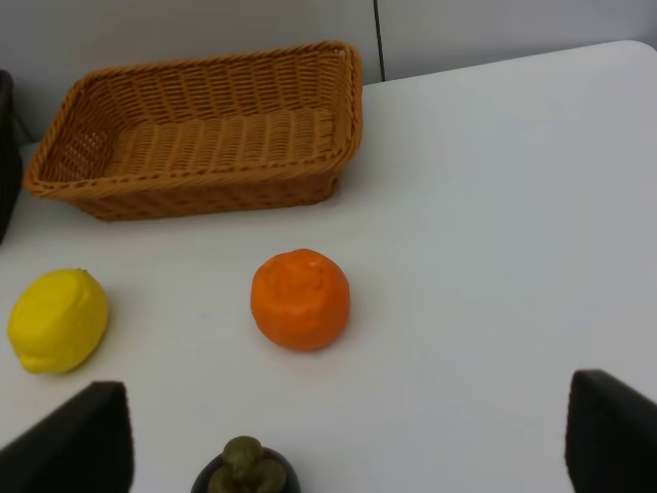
Query: Camera distance of the mangosteen near (246, 467)? Roughly is fine. Write numbers in words.
Result: thirty-four centimetres
Query: Estimate the real-world distance between the orange-tan basket near (194, 194) and the mangosteen near (246, 467). Roughly is fine. Write numbers in words.
Result: twenty-six centimetres
Query: Distance between the spot at pixel (245, 254) and the lemon near (58, 319) please
Roughly is fine. Write numbers in words.
Result: fifteen centimetres
Query: From the camera, how far is the spot at pixel (46, 323)? Roughly is fine. Write numbers in words.
Result: forty-three centimetres
